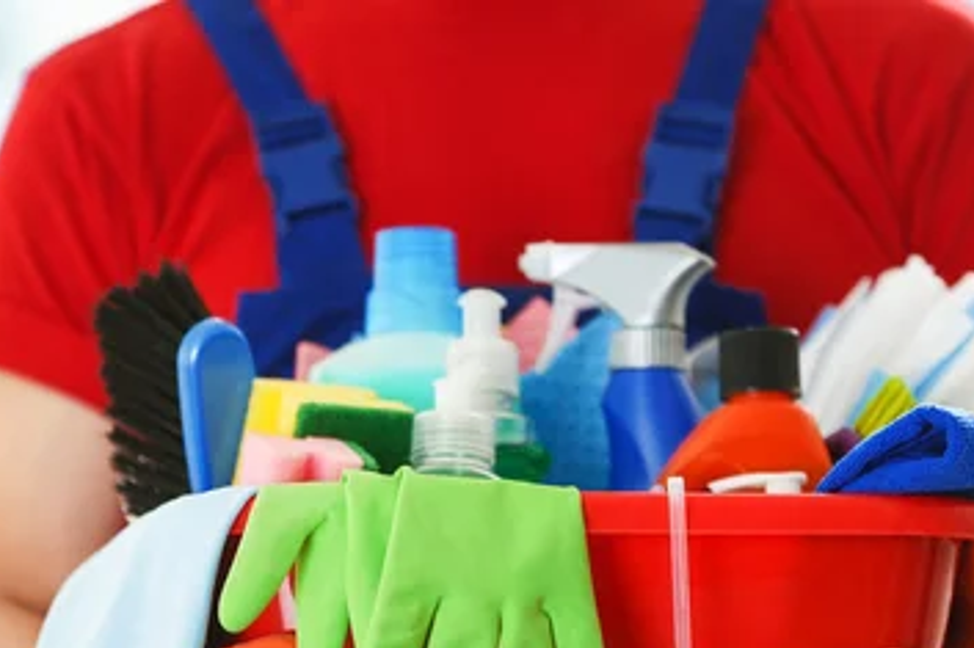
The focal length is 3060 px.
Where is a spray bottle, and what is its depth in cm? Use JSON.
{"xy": [635, 346], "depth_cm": 143.4}
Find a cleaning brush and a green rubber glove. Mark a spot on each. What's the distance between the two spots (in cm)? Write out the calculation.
Cleaning brush: at (147, 384), depth ≈ 147.4 cm
Green rubber glove: at (478, 619), depth ≈ 122.1 cm
Difference in the image plane ≈ 19.5 cm
Depth difference = 147.4 − 122.1 = 25.3 cm
Distance = √(difference in the image plane² + depth difference²) = √(19.5² + 25.3²) = 31.9 cm
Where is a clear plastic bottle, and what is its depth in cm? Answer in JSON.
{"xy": [473, 398], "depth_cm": 138.0}
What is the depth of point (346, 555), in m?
1.228
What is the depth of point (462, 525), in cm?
121.8
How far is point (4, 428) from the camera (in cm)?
168.2
